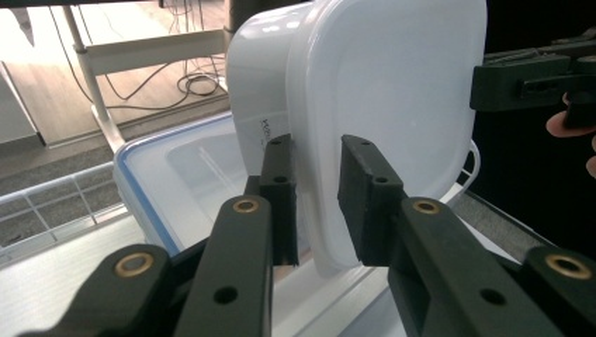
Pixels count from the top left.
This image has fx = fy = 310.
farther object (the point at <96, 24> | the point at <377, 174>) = point at <96, 24>
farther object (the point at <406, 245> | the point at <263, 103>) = point at <263, 103>
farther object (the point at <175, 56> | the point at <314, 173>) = point at <175, 56>
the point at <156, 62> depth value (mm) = 1540
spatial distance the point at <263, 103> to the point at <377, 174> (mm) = 70
